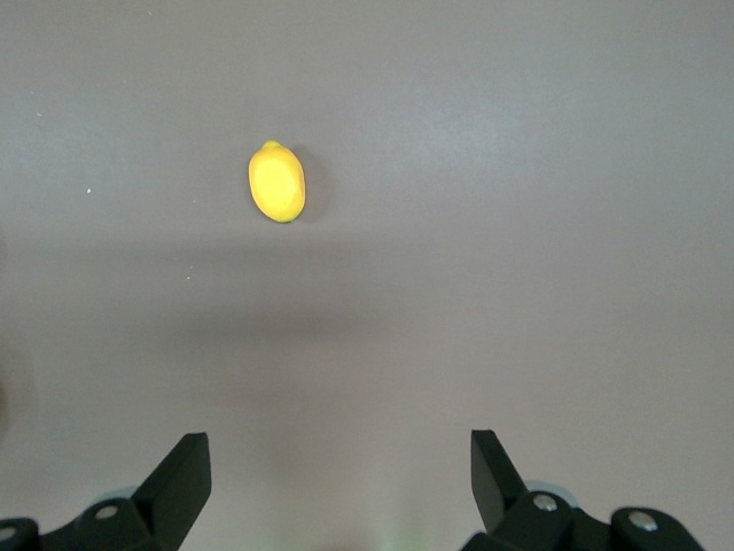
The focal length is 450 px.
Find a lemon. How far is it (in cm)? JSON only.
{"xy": [276, 171], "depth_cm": 48.4}
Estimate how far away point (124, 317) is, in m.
0.582
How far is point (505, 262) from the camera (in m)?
0.551
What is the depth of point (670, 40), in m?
0.493
